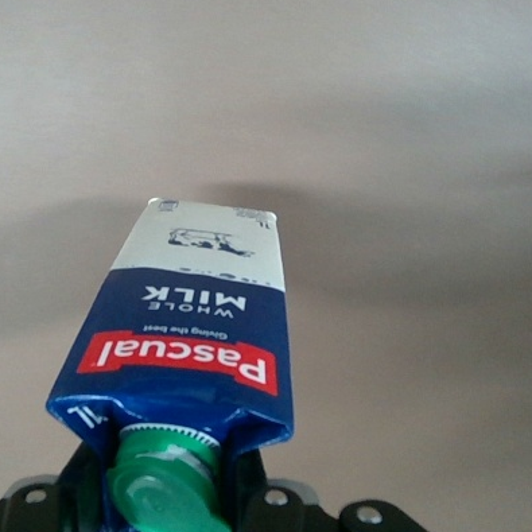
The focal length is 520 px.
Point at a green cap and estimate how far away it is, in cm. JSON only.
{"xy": [162, 476], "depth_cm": 12.8}
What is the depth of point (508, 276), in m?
0.431
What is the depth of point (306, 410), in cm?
46.9
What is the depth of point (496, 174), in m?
0.403
